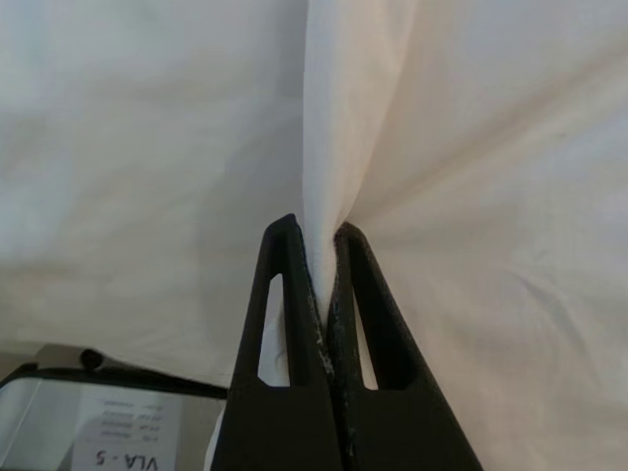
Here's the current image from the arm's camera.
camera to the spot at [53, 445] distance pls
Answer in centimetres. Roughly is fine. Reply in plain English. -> Relative to the camera, the spot at [53, 445] sits at a depth of 49cm.
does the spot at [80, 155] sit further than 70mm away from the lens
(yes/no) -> yes
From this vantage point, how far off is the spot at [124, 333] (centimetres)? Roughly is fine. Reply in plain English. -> The estimated depth of the spot at [124, 333] from the camera is 17cm.
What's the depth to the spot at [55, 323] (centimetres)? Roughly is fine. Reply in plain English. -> Looking through the camera, the spot at [55, 323] is about 18cm away.
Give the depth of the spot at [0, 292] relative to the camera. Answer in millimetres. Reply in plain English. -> The distance from the camera to the spot at [0, 292] is 166mm.
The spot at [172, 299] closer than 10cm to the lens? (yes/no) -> no
